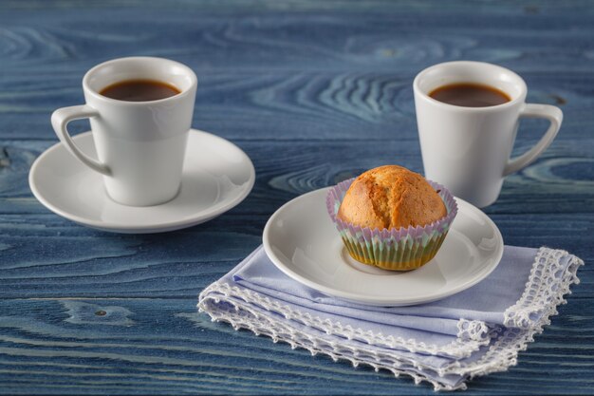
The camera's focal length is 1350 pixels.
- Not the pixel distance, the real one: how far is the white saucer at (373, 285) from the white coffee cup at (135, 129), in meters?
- I get 0.165 meters.
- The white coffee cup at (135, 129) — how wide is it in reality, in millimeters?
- I'd put it at 78 millimeters.
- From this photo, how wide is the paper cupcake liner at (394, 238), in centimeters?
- 5.6 centimeters, roughly.
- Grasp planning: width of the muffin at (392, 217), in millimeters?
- Just about 65 millimeters.
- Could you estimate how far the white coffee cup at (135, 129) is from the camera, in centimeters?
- Maybe 76.2 centimeters.
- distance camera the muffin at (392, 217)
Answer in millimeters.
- About 711 millimeters.
